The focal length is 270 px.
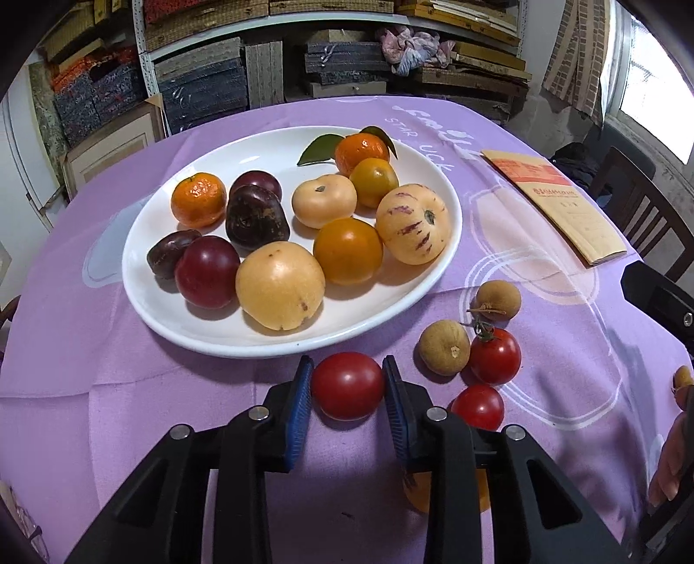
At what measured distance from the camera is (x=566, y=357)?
0.445 feet

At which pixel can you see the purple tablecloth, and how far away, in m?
(131,391), 0.122 m

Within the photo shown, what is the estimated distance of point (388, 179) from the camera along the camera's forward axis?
6.97 inches

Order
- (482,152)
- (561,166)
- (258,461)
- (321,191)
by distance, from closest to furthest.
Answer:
(258,461) < (321,191) < (482,152) < (561,166)

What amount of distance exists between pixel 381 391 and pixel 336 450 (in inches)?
1.55

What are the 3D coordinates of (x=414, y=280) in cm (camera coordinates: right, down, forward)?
(3.6, -0.9, 14.2)

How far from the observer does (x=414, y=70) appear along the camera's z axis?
849 mm

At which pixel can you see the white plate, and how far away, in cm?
(142, 298), 12.2 cm

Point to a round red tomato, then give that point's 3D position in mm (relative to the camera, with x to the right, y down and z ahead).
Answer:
(348, 385), at (0, 35, 100)

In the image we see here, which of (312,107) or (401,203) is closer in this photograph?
(401,203)

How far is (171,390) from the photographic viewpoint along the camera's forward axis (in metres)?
0.126

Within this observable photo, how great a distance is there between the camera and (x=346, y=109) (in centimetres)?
40.1

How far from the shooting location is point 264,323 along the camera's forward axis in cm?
12.5

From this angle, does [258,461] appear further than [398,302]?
No

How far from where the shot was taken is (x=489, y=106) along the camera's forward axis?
101.5 centimetres

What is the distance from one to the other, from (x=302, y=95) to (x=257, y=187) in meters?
1.219

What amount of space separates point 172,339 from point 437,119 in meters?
0.505

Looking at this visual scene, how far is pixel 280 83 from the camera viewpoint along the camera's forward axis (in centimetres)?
88.2

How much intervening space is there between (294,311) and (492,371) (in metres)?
0.101

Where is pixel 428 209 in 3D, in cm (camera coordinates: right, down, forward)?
(4.3, -4.6, 13.4)
